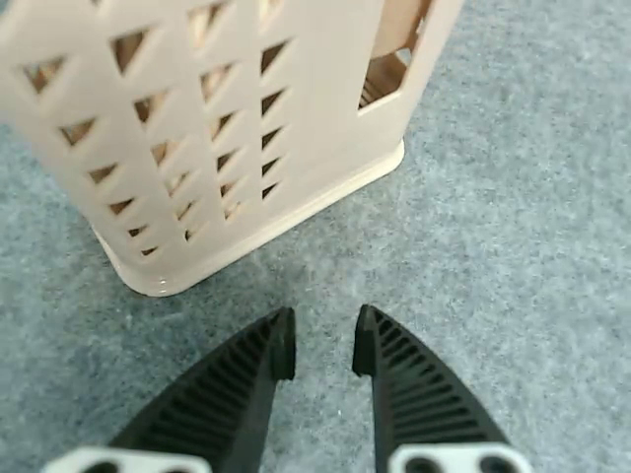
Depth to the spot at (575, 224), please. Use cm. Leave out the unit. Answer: 21.0
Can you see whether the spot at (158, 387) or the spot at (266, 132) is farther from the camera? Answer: spot at (158, 387)
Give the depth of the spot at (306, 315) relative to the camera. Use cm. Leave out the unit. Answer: 17.4
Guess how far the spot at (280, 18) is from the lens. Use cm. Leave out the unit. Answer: 9.5
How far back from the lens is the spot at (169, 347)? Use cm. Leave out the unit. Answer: 16.3
